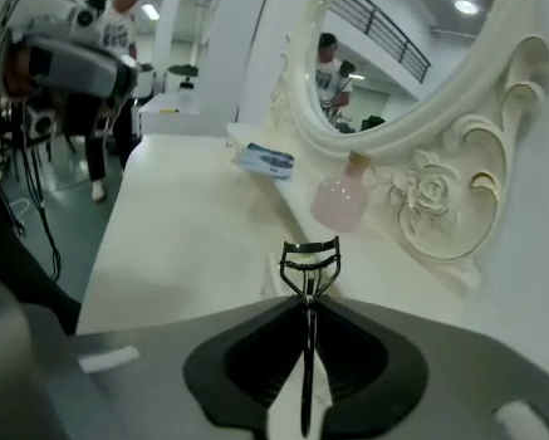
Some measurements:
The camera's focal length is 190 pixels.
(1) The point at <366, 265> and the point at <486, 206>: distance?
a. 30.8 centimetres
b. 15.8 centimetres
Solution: b. 15.8 centimetres
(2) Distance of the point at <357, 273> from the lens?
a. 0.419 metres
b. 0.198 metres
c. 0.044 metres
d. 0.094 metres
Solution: b. 0.198 metres
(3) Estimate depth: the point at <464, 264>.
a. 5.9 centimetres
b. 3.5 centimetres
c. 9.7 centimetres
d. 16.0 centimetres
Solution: d. 16.0 centimetres
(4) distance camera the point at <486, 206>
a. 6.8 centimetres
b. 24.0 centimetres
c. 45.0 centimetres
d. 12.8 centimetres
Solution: d. 12.8 centimetres
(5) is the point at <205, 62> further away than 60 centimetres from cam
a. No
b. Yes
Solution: b. Yes
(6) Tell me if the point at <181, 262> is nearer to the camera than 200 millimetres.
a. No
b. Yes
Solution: a. No
